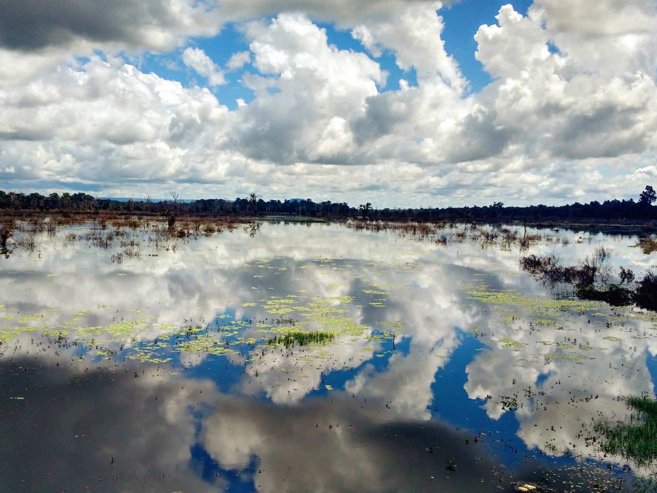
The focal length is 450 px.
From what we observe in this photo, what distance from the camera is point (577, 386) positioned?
13.1m

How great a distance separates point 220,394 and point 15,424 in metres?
4.43

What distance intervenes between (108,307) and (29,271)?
39.3 feet

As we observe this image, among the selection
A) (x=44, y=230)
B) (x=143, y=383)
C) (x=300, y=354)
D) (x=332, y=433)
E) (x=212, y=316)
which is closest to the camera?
(x=332, y=433)

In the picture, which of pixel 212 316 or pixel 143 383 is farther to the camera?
pixel 212 316

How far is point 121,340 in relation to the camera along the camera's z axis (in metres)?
15.9

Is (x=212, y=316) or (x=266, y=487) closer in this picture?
(x=266, y=487)

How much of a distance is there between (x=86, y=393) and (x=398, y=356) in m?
9.29

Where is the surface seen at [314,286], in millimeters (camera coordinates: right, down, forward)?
(-826, 2359, 26471)

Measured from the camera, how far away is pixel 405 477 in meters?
8.68

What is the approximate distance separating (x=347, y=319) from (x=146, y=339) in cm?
804

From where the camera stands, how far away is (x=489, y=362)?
1493 centimetres

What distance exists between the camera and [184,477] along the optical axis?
850 centimetres

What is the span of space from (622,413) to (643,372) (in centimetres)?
407

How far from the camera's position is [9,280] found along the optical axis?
25.5 m

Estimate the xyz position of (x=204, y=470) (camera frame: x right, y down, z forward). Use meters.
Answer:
(-2.40, 4.33, 8.77)

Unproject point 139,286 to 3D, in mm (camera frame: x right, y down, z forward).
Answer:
(-10281, 2214, 24756)

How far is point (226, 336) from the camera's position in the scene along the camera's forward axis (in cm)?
1668

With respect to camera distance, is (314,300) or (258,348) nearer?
(258,348)

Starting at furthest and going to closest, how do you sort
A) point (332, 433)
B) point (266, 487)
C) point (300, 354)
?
point (300, 354)
point (332, 433)
point (266, 487)

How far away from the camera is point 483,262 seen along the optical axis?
131ft

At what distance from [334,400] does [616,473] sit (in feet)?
20.7

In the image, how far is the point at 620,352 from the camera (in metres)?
16.3
